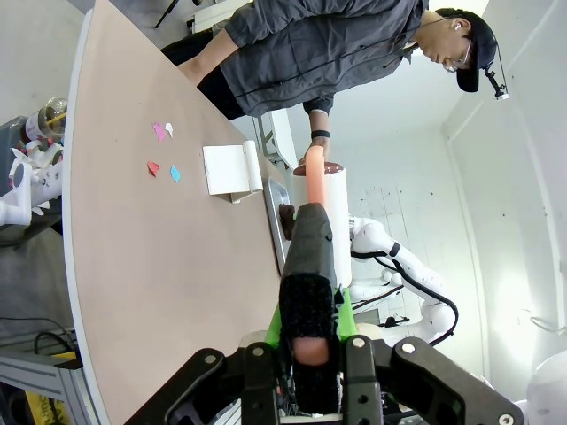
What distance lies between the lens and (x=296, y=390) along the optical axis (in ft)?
0.369

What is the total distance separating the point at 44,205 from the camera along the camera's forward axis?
60.7 centimetres

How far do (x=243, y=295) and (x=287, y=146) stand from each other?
4.598 ft

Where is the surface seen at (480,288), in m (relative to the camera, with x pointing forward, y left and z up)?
(3.575, -2.448, -0.762)

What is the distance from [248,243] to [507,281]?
124.06 inches

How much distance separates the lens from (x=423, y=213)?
3.955 meters

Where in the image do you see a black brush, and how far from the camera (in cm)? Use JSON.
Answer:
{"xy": [308, 252], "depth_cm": 11.8}

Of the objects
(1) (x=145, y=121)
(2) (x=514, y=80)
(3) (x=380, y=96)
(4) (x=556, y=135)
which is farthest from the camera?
(3) (x=380, y=96)

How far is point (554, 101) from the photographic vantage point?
5.005 ft

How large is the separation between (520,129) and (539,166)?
0.362 meters

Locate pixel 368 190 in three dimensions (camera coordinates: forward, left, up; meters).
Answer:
(4.196, -1.046, 0.515)

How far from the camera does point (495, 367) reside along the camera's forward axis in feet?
10.350

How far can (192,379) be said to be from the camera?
88mm

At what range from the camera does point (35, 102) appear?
0.888 metres

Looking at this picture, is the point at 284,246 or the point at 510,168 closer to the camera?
the point at 284,246

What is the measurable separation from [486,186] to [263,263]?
3.109m

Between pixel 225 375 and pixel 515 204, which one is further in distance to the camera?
pixel 515 204

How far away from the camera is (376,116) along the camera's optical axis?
3715 millimetres
